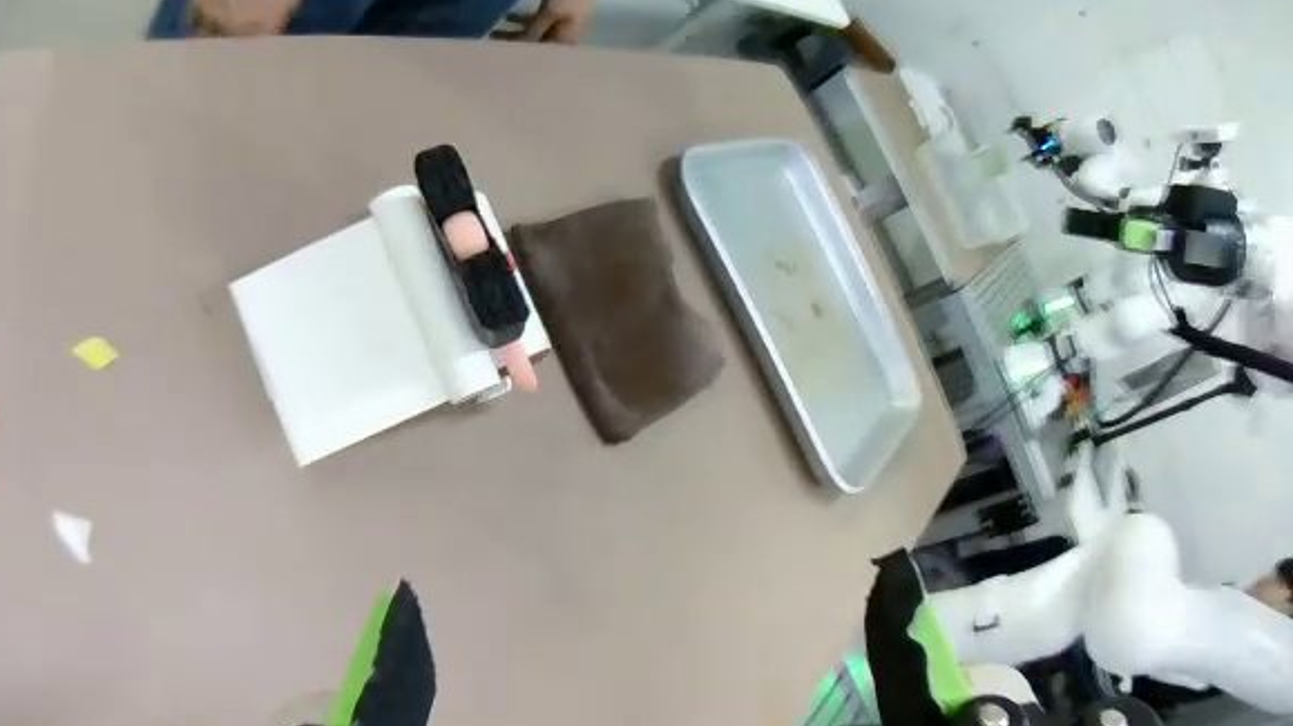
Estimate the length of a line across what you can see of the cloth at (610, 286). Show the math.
Actual span: about 16.1 cm
Edges: (578, 213), (665, 414)
Apparent span = sqrt((665 - 578)^2 + (414 - 213)^2) = 219 px
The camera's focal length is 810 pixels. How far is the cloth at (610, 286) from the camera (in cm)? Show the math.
Distance from the camera = focal length * actual span / apparent span = 810 * 16.1 / 219 = 59.5 cm
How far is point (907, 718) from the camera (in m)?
0.10
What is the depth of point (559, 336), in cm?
54.8
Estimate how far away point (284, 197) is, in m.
0.44
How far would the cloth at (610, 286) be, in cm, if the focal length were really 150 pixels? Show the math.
Distance from the camera = focal length * actual span / apparent span = 150 * 16.1 / 219 = 11.0 cm
